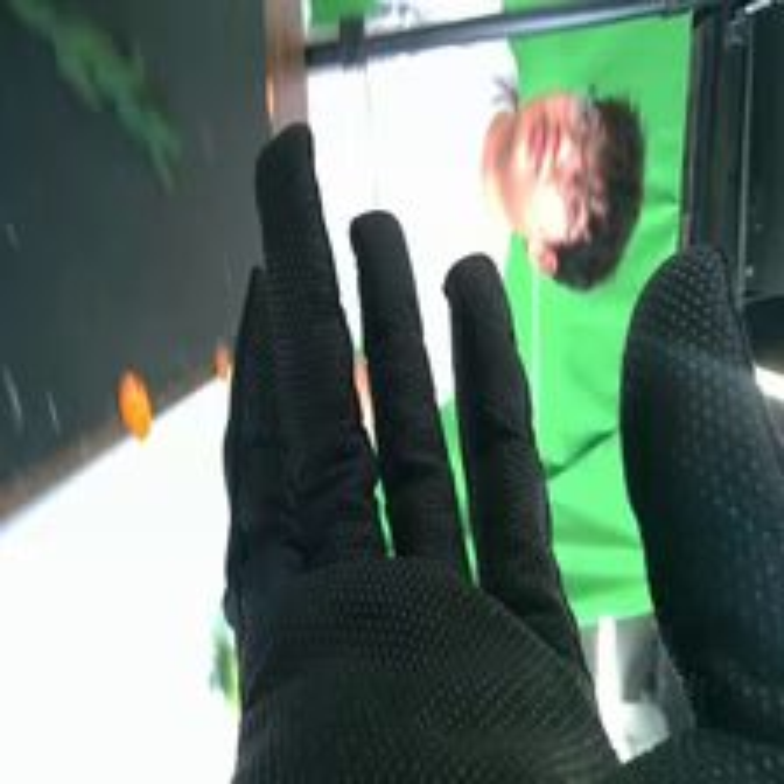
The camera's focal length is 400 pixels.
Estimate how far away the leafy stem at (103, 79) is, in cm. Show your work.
True span ~ 3.5 cm
Edges: (82, 100), (135, 49)
Apparent span = sqrt((135 - 82)**2 + (100 - 49)**2) = 74 px
Depth = focal length * true span / apparent span = 400 * 3.5 / 74 = 18.9 cm
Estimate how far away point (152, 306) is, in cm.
20.3
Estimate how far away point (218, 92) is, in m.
0.275
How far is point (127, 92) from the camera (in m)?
0.188
